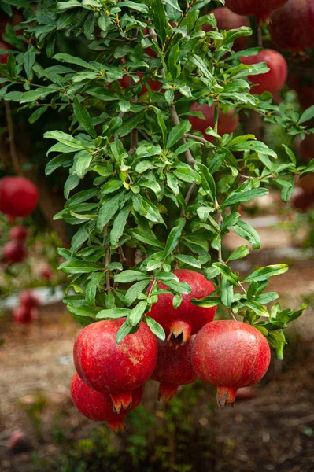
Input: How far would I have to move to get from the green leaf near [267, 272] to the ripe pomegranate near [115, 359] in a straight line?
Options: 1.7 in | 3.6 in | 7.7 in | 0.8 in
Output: 7.7 in
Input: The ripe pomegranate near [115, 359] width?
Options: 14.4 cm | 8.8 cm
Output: 8.8 cm
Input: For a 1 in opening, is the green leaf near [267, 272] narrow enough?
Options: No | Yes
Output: Yes
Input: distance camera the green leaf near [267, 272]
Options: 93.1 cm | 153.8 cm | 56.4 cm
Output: 93.1 cm
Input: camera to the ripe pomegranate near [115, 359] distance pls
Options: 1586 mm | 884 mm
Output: 884 mm
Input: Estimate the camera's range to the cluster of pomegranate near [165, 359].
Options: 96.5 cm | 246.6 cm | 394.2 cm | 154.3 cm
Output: 96.5 cm
